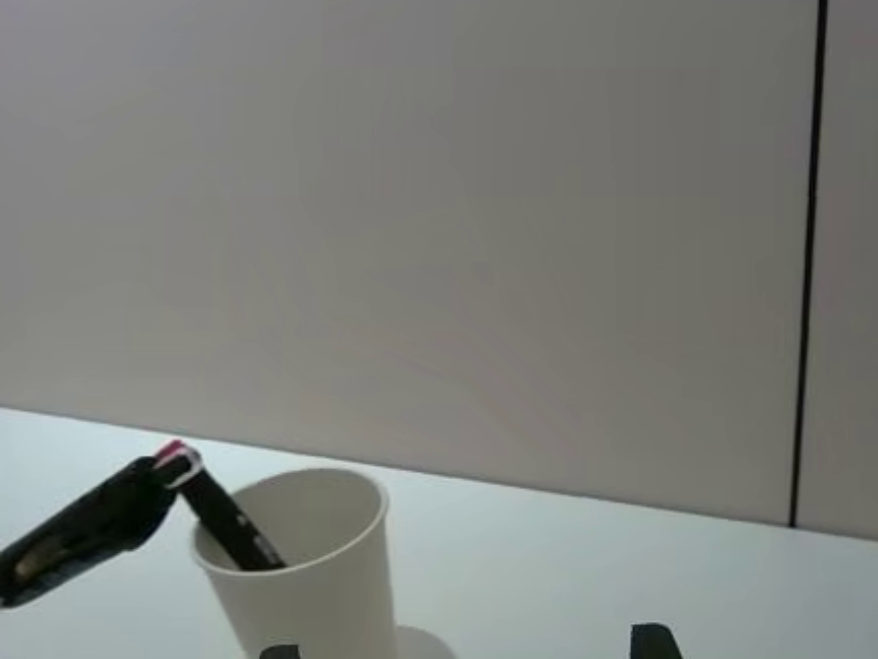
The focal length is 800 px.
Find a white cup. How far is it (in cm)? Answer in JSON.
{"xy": [327, 605], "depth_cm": 33.6}
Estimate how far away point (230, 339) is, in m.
0.660
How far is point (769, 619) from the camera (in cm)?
42.9
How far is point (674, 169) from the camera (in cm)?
43.2
